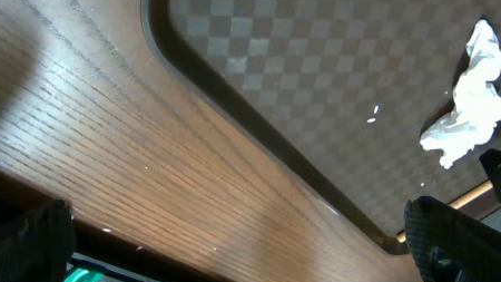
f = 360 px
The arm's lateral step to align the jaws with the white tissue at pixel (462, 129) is 183 millimetres to the right.
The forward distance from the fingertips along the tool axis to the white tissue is 175 millimetres.
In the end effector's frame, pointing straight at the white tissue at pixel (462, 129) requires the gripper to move down.
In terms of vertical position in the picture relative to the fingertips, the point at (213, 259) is further down.
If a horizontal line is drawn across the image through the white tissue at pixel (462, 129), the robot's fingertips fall below it.
